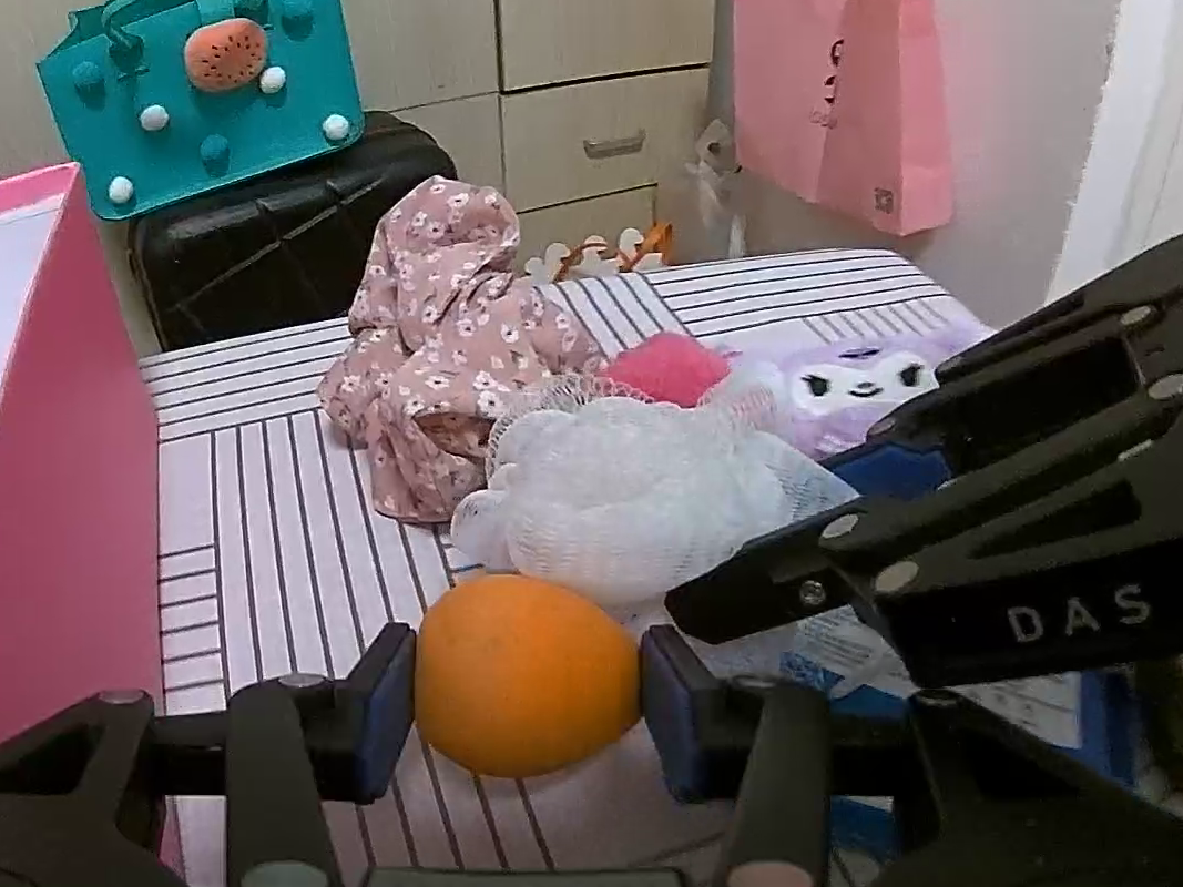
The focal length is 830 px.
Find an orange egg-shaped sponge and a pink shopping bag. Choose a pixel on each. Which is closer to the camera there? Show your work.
Orange egg-shaped sponge: pixel (524, 671), depth ≈ 14.0 cm
Pink shopping bag: pixel (846, 89), depth ≈ 80.9 cm
Comparison: 14.0 < 80.9
Answer: orange egg-shaped sponge
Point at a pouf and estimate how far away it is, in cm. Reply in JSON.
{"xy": [624, 499], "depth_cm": 16.5}
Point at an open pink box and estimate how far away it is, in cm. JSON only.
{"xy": [70, 477], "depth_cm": 17.8}
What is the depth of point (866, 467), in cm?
17.8
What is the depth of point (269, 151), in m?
0.783
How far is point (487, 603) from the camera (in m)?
0.149
